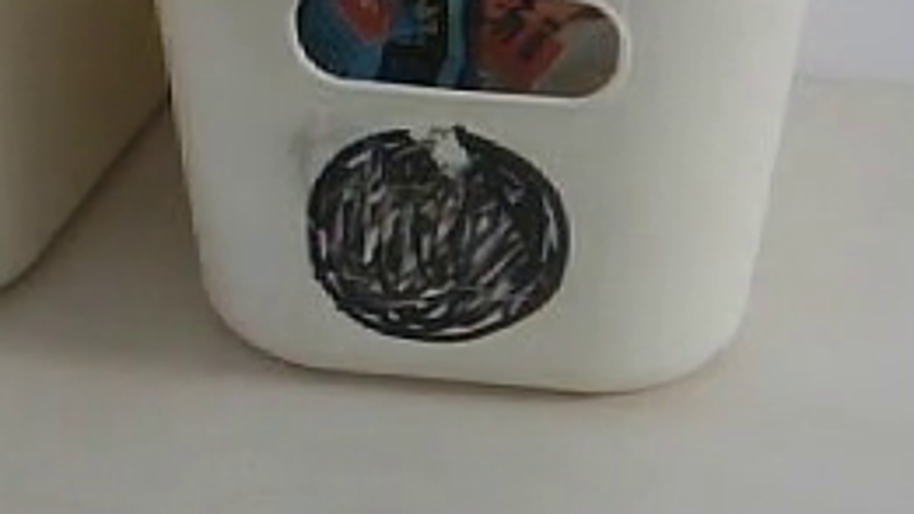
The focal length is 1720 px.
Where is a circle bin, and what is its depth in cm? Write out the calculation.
Location: (639, 180)
Endpoints: (166, 33), (800, 33)
Apparent size = 800 − 166 = 634 px
Real size ≈ 15.6 cm
Depth = focal length × real size ÷ apparent size = 1720 × 15.6 ÷ 634 = 42.3 cm
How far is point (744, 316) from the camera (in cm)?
51.7
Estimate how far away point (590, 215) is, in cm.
43.4
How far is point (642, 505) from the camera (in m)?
0.44
